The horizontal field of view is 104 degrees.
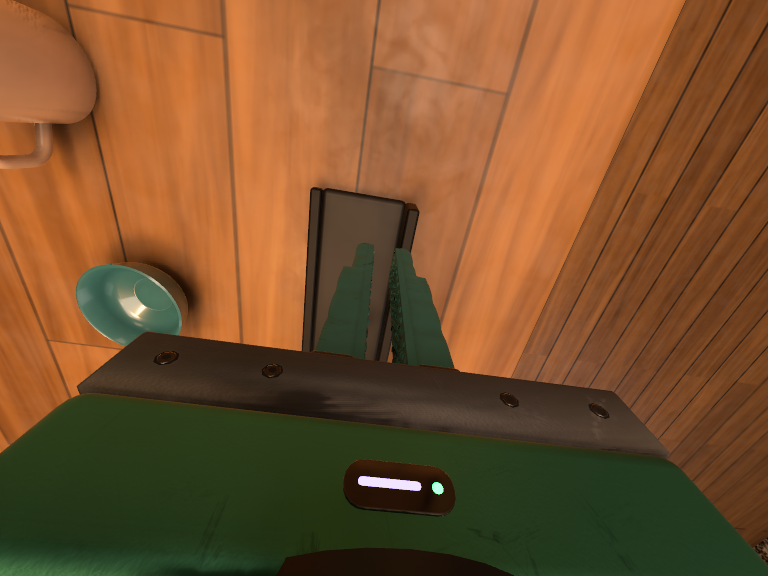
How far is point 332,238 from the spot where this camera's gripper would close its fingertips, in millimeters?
138

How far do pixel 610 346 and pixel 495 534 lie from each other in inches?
66.67

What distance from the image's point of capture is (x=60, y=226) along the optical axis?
335 mm

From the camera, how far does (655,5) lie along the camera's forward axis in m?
0.252

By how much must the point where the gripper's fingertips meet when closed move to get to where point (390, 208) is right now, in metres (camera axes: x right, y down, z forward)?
(0.008, -0.066, 0.107)

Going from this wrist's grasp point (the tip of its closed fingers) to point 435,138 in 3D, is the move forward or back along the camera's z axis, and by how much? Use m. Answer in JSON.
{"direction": "forward", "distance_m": 0.089}

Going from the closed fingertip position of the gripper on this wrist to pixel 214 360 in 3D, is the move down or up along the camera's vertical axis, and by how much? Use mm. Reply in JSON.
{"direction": "down", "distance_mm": 35}

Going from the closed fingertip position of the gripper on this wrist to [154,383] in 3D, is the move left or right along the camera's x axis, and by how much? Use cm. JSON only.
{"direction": "left", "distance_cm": 4.6}

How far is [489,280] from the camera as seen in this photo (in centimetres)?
36.5

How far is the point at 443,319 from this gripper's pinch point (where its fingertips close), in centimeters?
20.7

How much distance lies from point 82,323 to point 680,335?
199.0cm

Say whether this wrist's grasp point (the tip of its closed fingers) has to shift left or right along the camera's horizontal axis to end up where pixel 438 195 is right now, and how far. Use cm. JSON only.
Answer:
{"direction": "right", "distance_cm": 6.0}

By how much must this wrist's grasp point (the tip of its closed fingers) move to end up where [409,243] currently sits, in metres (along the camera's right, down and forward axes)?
(0.027, -0.026, 0.090)

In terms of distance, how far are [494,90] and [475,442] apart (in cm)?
31.8

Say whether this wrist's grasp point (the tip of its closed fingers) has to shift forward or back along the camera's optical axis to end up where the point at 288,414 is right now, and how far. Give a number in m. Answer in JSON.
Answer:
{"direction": "back", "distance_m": 0.146}

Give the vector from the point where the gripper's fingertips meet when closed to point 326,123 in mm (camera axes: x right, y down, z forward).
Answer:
(-55, -142, 83)

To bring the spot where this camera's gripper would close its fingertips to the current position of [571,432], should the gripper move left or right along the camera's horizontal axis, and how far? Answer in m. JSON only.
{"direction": "right", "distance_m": 0.045}

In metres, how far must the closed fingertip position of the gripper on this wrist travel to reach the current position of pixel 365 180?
0.144

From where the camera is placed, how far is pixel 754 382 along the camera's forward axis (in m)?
1.471

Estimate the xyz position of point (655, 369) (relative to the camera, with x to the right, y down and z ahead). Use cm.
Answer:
(130.8, 39.3, 143.4)
